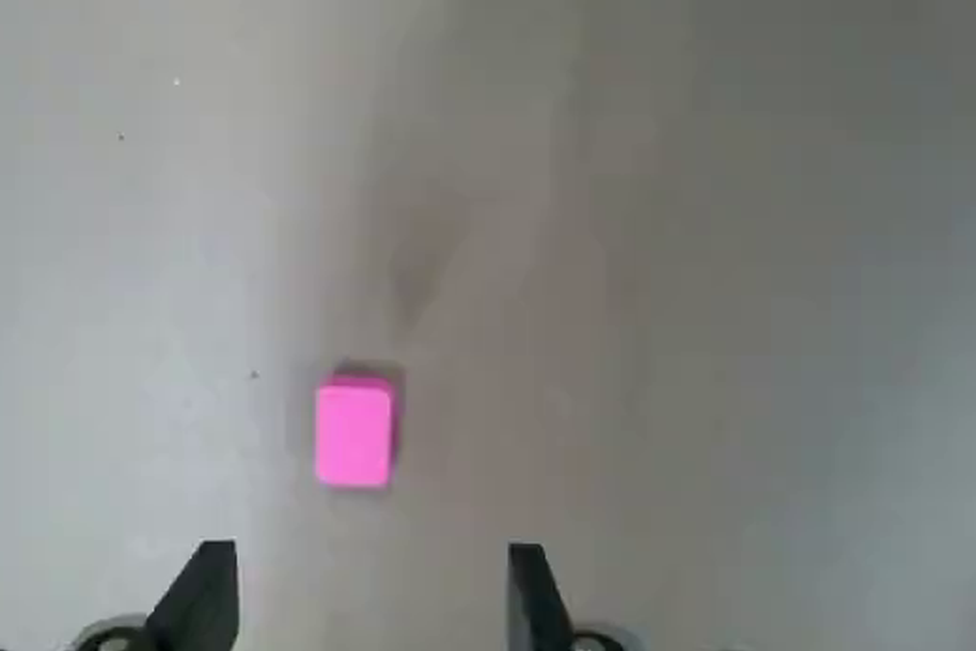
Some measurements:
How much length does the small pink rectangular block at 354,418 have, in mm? 35
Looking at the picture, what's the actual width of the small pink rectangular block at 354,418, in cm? 2.3
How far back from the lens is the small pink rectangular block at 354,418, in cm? 22.6
